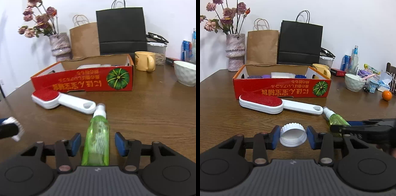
Query: Can you measure the brown paper bag at (262, 46) to the white ribbed jar cap at (293, 135)? Report lengths in centimeters. Leave out the unit.
Result: 64.4
Query: Is the orange at (386, 95) farther from the camera than the black bag at (300, 43)? (Y/N)
Result: N
Query: Is it the white ribbed jar cap at (293, 135) or point (349, 100) that's farther from the camera?
Result: point (349, 100)
Query: Which of the red cardboard box at (281, 88) and the brown paper bag at (262, 46) is at the greater distance from the camera?
Result: brown paper bag
Query: how far is it point (376, 73) to the orange at (386, 95)
Report lengths in centimeters. Leave out the unit.
Result: 47.6
Query: Given the bottle at (335, 119) and point (294, 138), return the one farther from the camera.
Result: bottle at (335, 119)
